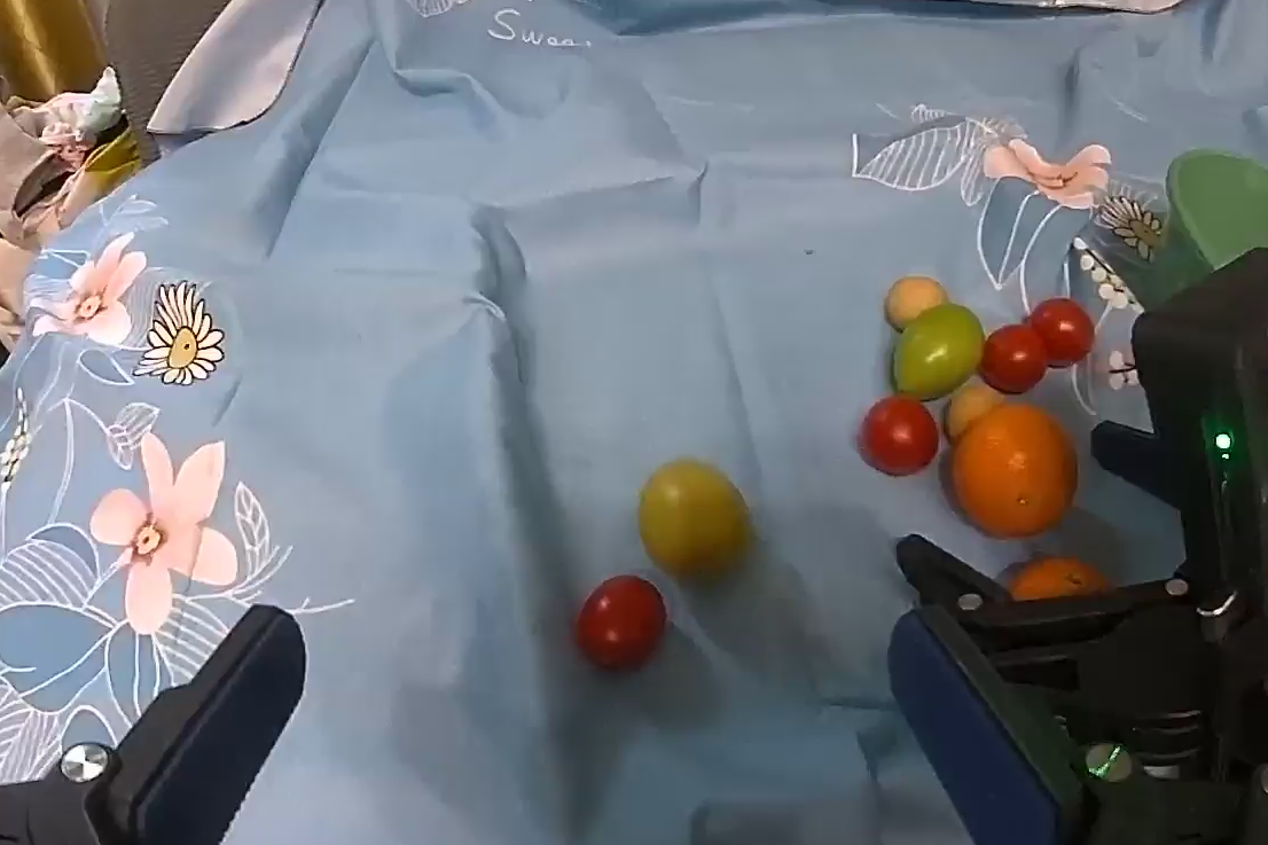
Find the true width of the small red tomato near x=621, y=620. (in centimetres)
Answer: Around 2.6 centimetres
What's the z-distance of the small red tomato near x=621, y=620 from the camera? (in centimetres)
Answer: Around 20.0 centimetres
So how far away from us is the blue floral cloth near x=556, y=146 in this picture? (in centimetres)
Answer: Around 35.1 centimetres
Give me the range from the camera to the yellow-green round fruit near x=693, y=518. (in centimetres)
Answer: Around 21.1 centimetres
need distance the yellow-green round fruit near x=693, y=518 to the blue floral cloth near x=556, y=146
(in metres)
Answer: Around 0.228 metres
